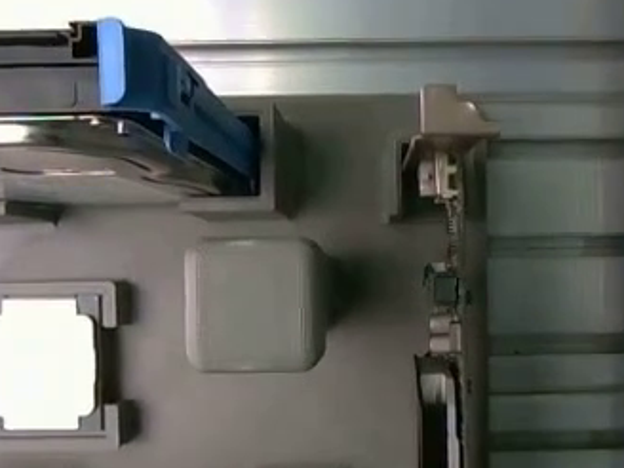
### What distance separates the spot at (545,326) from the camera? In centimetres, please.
29.3

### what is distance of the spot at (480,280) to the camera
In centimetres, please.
29.3

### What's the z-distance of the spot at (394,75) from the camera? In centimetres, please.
30.5

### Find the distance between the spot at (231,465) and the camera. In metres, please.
0.300

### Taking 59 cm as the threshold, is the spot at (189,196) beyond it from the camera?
Nope

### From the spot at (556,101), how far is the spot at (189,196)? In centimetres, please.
14.9

